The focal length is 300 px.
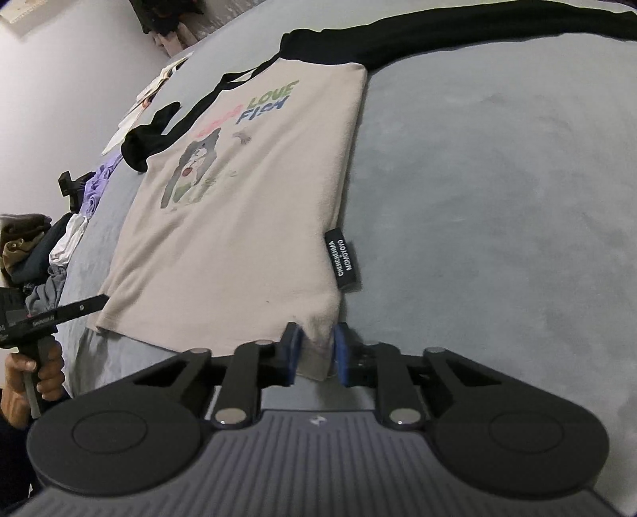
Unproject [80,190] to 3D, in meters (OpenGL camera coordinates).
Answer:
(-0.896, 0.261, -0.819)

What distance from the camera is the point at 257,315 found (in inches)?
6.87

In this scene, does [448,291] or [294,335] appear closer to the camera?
[294,335]

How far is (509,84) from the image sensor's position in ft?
0.550

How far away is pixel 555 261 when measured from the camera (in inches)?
4.47

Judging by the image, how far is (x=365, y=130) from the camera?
220 millimetres

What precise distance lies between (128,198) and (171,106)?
10.73 inches

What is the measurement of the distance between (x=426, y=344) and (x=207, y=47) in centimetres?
136.8

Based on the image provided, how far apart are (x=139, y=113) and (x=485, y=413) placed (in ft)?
4.644

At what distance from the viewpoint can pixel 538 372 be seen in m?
0.099

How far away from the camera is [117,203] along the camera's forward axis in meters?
0.496

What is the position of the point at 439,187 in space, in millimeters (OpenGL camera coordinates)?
(72, 44, -166)

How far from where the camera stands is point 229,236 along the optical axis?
0.773 ft

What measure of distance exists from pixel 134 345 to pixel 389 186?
280 mm

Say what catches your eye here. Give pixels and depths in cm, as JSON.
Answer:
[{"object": "black side label", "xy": [344, 259], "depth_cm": 17.2}]

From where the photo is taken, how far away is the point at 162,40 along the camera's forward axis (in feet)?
5.690

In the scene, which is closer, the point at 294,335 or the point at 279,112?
the point at 294,335
